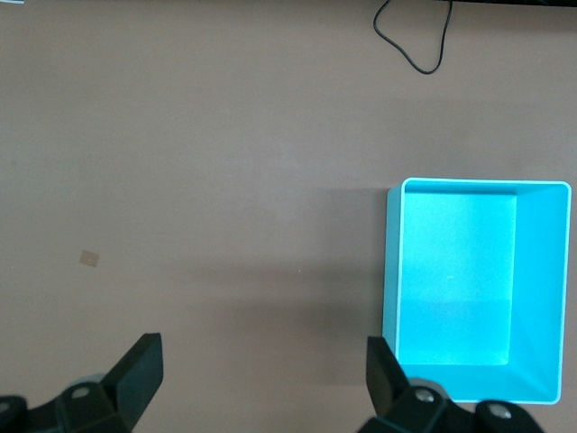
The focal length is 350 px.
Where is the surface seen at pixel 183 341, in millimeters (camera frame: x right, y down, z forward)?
(-180, 207, 584)

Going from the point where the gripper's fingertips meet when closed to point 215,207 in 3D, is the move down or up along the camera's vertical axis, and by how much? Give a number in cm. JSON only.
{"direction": "up", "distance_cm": 7.8}

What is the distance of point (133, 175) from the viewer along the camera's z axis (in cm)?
57.4

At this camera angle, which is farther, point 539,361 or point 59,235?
point 59,235

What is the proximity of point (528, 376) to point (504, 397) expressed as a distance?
7.4cm

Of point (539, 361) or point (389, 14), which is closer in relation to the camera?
point (539, 361)

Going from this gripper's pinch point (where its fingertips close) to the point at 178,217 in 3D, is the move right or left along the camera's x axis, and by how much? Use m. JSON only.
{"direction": "left", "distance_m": 0.176}

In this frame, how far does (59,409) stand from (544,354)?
59.9 cm

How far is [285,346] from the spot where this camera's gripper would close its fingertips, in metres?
0.450

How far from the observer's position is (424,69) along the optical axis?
1.879ft

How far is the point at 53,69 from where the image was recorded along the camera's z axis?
0.567m

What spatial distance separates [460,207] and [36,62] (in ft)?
2.418

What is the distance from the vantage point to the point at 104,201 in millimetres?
575

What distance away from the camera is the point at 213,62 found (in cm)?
56.9

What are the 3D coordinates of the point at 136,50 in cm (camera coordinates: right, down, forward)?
(-25.3, -27.4, 56.8)

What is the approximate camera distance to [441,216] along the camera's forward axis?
1.892 feet

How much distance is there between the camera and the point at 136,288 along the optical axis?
22.83 inches

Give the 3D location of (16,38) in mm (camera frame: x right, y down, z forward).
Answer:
(-447, -293, 565)

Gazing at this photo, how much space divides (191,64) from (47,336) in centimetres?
51.5

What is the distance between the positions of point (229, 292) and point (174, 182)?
0.204 metres

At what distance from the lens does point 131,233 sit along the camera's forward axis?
1.893 feet

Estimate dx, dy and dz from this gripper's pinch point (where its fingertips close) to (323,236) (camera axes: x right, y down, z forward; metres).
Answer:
(0.065, -0.028, 0.416)

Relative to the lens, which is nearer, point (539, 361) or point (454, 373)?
point (539, 361)

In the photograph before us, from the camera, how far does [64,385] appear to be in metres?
0.584

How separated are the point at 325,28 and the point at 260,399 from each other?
0.628 meters
